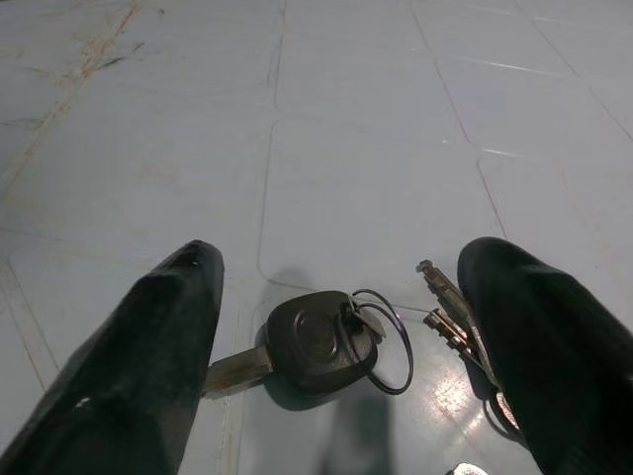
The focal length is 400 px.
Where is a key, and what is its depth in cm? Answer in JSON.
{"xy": [319, 345], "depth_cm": 12.7}
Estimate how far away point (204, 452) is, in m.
0.114
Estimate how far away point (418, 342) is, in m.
0.145
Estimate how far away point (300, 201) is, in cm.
18.6
